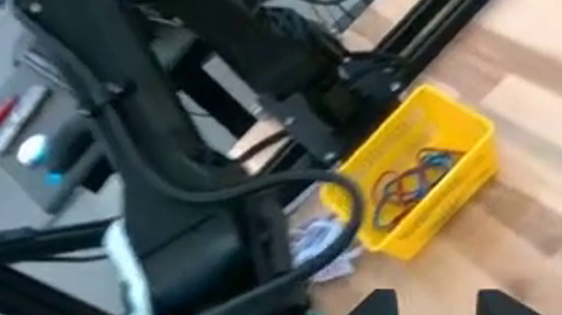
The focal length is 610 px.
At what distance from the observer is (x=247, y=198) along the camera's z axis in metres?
0.319

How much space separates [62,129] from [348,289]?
60.1 centimetres

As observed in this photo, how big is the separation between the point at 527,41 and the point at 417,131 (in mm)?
155

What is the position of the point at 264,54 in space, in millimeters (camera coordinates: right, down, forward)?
(-13, -95, 590)

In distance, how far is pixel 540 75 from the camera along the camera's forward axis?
58.1cm

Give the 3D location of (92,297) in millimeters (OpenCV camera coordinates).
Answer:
(-228, 174, 778)

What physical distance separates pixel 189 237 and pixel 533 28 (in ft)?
1.549

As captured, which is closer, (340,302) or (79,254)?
(340,302)

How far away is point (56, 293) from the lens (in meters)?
0.640

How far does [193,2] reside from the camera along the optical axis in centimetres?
51.5

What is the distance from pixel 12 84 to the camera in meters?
1.350

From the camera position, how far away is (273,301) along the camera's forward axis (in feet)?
0.984

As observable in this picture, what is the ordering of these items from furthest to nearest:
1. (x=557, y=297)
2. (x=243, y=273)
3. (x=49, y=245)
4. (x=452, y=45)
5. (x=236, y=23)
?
(x=452, y=45) > (x=49, y=245) > (x=236, y=23) > (x=557, y=297) > (x=243, y=273)

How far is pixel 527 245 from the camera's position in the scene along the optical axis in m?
0.484

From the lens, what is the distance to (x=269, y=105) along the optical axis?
0.763m

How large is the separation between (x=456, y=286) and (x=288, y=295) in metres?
0.248

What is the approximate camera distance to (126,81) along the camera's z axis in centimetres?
33.8

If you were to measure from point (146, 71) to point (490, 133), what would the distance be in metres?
0.300

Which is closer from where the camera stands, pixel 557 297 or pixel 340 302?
pixel 557 297

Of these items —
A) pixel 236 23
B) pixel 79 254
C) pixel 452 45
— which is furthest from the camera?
pixel 79 254

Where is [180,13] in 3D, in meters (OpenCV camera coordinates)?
(-0.078, -0.115, 0.520)

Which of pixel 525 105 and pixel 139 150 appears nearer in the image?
pixel 139 150
